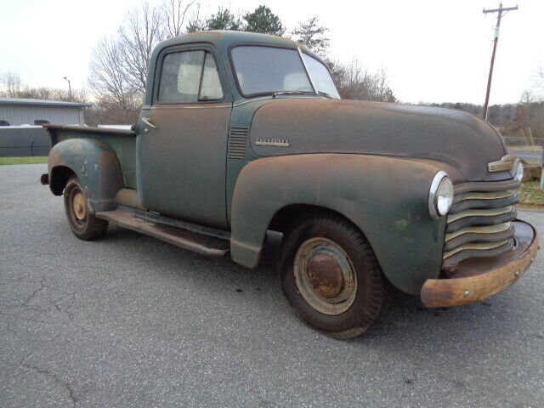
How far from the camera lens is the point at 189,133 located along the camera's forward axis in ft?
11.0

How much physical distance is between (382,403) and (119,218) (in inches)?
121

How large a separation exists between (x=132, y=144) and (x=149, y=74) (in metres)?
0.75

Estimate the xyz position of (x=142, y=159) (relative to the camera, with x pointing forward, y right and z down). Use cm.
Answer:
(378, -127, -44)

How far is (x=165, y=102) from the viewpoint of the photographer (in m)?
3.65

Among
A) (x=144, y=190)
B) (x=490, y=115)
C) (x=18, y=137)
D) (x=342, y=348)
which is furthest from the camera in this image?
(x=490, y=115)

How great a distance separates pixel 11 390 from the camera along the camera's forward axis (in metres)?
2.08

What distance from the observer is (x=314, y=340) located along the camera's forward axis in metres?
2.58

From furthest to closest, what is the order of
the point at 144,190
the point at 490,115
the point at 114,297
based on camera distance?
1. the point at 490,115
2. the point at 144,190
3. the point at 114,297

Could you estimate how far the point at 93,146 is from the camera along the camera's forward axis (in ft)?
14.3

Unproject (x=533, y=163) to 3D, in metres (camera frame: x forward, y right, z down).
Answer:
(10.65, 7.20, -1.11)

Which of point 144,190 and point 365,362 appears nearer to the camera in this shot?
point 365,362

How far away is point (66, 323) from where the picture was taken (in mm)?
2773

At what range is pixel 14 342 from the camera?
253 cm

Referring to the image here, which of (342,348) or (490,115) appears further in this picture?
(490,115)

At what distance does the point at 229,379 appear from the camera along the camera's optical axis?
218 cm

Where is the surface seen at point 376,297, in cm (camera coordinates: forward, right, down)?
(237, 64, 57)

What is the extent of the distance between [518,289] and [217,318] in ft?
8.60

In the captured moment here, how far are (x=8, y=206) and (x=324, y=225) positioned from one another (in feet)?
21.6

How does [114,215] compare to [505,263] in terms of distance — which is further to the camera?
[114,215]

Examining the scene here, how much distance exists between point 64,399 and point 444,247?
2198mm

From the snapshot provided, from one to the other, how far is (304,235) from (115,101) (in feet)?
103

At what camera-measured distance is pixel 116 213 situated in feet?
13.7
